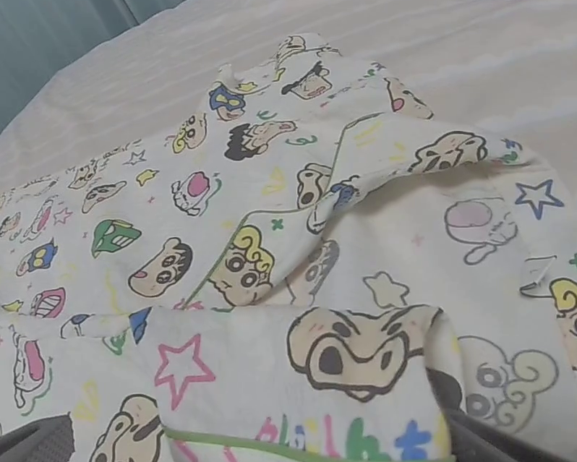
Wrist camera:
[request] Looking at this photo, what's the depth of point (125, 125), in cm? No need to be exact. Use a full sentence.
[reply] From where the picture was taken, point (125, 125) is about 46 centimeters away.
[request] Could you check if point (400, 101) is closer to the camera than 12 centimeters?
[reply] no
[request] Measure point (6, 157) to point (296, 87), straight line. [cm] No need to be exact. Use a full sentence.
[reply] As the crow flies, point (6, 157) to point (296, 87) is 67 centimeters.
